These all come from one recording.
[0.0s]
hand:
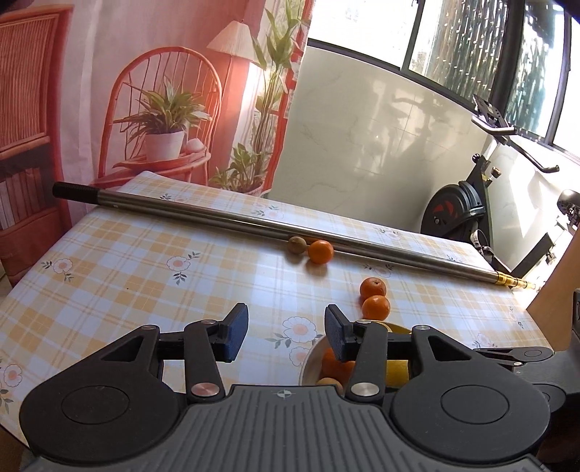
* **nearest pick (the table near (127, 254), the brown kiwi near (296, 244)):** the table
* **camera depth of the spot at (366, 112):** 130.6 centimetres
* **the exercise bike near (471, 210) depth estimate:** 107.0 centimetres
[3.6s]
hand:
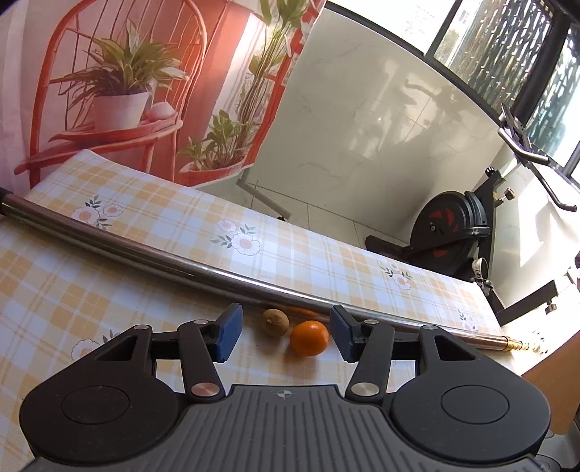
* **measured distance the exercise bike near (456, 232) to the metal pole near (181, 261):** 119.4 centimetres
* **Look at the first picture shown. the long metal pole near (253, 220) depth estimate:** 42.7 centimetres
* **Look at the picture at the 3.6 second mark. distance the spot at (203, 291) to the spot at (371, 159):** 126.9 centimetres
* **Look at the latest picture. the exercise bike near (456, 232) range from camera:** 105.4 centimetres
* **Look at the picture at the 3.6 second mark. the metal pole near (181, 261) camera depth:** 24.9 centimetres
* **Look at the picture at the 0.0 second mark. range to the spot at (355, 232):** 53.8 centimetres
